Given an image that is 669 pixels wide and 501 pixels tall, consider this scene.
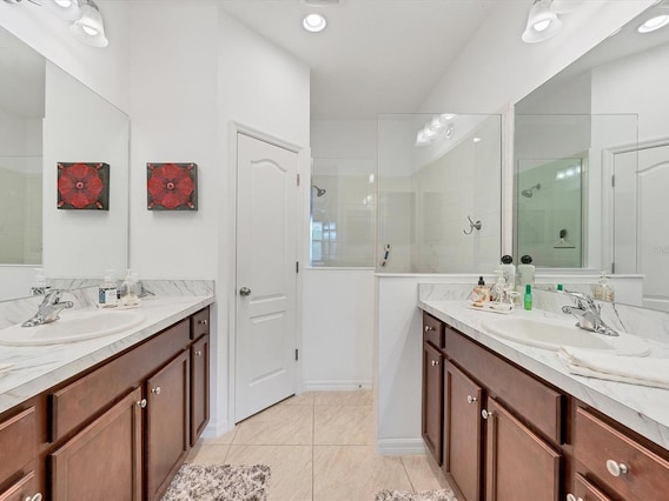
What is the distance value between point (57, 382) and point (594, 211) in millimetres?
2008

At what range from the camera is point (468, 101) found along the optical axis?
2418 mm

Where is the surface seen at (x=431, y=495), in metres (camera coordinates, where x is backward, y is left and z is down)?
(-1.57, -0.47, 1.21)

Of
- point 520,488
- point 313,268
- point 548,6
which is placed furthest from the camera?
point 313,268

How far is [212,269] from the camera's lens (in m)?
1.97

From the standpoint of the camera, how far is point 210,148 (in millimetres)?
1977

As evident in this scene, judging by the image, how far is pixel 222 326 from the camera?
2008mm

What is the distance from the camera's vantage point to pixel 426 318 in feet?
5.98

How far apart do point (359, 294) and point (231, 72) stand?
1952 millimetres

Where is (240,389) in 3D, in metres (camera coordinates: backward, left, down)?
(-2.12, 0.66, 0.97)

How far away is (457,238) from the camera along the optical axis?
2263mm

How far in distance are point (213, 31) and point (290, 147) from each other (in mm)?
885

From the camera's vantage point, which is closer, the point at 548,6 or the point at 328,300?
the point at 548,6

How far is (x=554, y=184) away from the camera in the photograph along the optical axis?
1.65m

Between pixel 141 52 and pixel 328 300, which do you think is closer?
pixel 141 52

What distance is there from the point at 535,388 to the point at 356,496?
1.12 m

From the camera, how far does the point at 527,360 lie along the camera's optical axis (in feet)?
3.13

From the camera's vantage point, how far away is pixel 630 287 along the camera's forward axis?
4.00ft

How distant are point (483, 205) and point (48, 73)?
2539 mm

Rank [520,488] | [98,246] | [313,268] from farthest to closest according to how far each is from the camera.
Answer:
[313,268]
[98,246]
[520,488]

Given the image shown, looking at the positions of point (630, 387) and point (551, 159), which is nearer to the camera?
point (630, 387)

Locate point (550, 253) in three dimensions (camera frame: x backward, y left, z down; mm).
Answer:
(-1658, -1099, 16)

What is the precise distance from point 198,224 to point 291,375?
1426 mm
